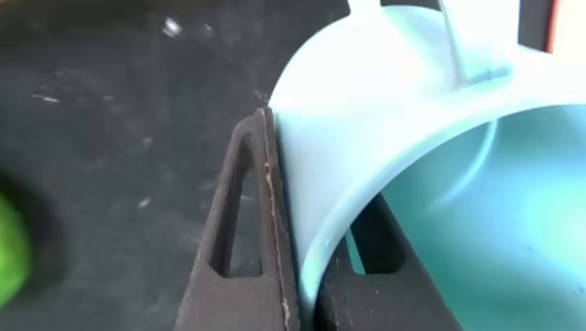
line length point <322, 328> to point <567, 216> (millimetres):
76
point <59, 235>–point <411, 268> distance (millimetres):
186
point <322, 328> camera depth (millimetres):
74
larger camera distance point <59, 235> or point <423, 101>:
point <59, 235>
3D distance between point <423, 101> and point <302, 306> (millimetres):
37
